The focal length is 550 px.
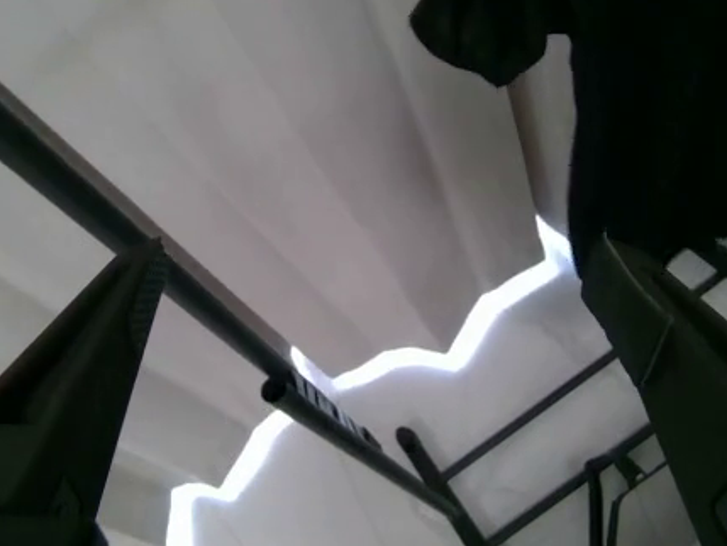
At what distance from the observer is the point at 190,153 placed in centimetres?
62.9

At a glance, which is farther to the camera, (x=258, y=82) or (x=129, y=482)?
(x=129, y=482)

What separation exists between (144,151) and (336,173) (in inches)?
9.92

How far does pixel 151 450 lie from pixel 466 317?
0.643 metres

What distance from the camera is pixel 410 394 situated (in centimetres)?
116.1

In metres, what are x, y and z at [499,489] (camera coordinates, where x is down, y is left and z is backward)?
(0.396, -0.247, -1.020)

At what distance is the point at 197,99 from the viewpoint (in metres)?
0.582

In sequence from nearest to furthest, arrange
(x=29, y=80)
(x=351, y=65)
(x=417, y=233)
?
1. (x=29, y=80)
2. (x=351, y=65)
3. (x=417, y=233)

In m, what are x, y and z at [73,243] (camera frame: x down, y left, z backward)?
(-0.036, 0.352, -0.648)

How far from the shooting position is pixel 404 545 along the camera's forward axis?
101.8 cm

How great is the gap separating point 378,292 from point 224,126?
43.2 centimetres

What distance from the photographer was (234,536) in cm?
112.5

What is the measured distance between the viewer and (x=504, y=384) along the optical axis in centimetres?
110.9

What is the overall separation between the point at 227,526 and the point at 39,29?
1005mm

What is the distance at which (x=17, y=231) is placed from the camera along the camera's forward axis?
59.6cm

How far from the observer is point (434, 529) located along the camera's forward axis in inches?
39.95

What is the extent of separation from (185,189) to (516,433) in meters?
0.758

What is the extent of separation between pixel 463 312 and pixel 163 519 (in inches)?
28.31

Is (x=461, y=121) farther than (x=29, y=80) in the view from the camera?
Yes

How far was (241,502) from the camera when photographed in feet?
3.770

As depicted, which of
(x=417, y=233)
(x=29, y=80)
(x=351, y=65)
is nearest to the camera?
(x=29, y=80)

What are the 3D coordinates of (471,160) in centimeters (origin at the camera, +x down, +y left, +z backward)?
(-17.9, -17.3, -88.9)

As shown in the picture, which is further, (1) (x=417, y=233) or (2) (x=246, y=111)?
(1) (x=417, y=233)
